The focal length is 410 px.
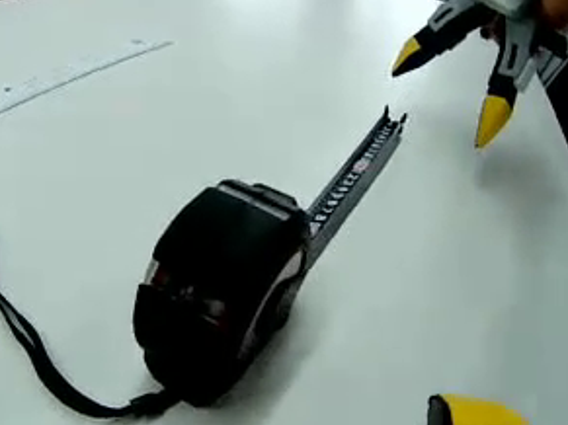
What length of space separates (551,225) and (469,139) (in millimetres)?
149

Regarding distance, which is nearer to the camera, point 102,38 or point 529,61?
point 529,61

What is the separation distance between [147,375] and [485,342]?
0.648ft

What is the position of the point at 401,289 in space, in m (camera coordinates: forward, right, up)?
(0.250, 0.075, -0.047)

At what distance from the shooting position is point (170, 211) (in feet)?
0.868

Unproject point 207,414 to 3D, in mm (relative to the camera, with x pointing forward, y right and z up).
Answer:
(169, -31, -91)

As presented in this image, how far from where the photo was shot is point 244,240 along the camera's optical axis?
0.142 m

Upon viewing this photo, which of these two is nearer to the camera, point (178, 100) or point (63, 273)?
point (63, 273)

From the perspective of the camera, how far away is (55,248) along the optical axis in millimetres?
220

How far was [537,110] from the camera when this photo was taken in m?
0.633

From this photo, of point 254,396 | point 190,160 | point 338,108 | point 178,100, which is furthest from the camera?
point 338,108

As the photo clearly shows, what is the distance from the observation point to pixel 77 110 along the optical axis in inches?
13.75

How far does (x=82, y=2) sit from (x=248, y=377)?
2.639 ft

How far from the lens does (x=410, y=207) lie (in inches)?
12.54

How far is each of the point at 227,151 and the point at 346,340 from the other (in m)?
0.185

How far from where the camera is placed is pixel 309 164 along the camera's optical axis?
1.107 ft

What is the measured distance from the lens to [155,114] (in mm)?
361
